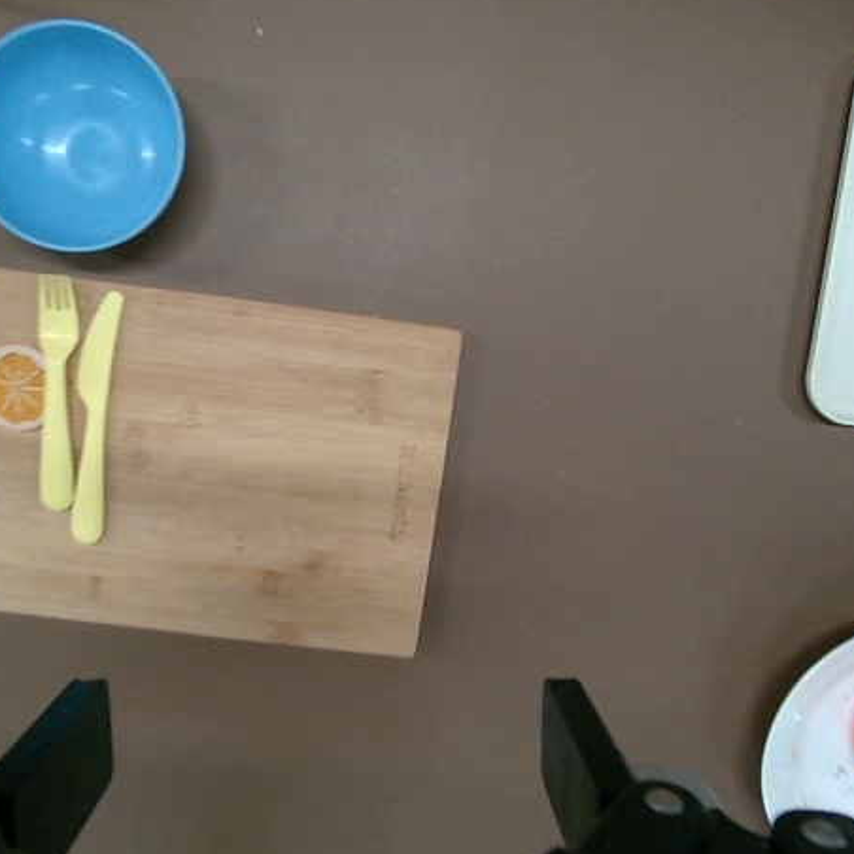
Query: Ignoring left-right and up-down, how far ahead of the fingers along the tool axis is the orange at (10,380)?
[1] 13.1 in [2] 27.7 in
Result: [1]
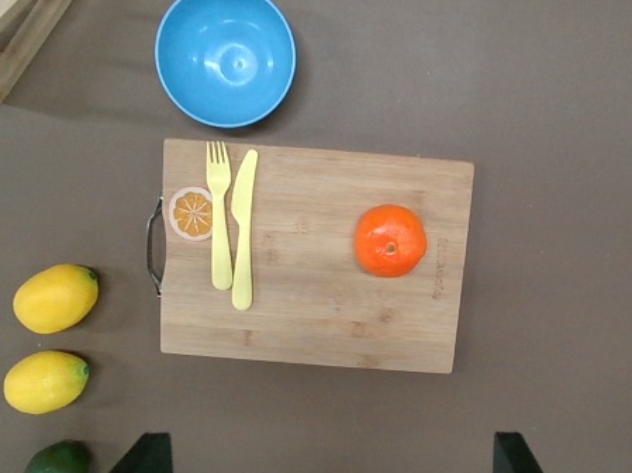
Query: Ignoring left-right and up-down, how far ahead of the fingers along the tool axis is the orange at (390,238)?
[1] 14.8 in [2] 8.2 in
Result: [1]
